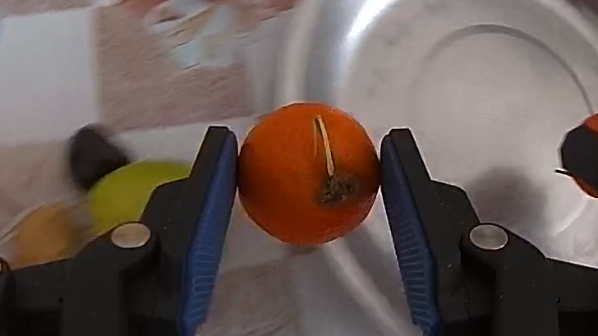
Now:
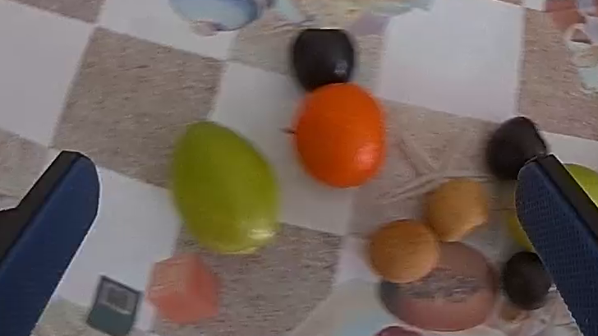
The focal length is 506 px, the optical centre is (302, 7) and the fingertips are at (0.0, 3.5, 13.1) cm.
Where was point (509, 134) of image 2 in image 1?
[79, 147]
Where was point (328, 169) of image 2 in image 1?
out of view
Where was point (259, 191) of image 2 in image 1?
out of view
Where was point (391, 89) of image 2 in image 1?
out of view
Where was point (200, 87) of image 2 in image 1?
out of view
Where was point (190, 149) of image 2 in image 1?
out of view
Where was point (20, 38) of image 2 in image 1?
out of view
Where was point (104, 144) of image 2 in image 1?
out of view
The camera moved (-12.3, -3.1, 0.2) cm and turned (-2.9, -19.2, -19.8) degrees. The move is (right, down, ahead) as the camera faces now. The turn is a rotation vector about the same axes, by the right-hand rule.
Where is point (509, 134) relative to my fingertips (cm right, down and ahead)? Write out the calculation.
Match in image 1: (79, 147)
Lens distortion: too large to triangulate
Depth by eye ≈ 19.3 cm
Right of the camera ≈ 8.6 cm
Down from the camera ≈ 5.3 cm
From the fingertips = (right, down, depth) - fingertips = (8.6, 5.3, 19.3) - (0.0, 3.5, 13.1) = (8.6, 1.8, 6.2) cm
Between the fingers? no
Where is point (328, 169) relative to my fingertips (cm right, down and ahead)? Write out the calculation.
Match in image 1: out of view, so can't triangulate
Depth by eye ≈ 17.5 cm
Right of the camera ≈ 0.9 cm
Down from the camera ≈ 5.8 cm
From the fingertips = (right, down, depth) - fingertips = (0.9, 5.8, 17.5) - (0.0, 3.5, 13.1) = (0.9, 2.3, 4.4) cm
Between the fingers? no
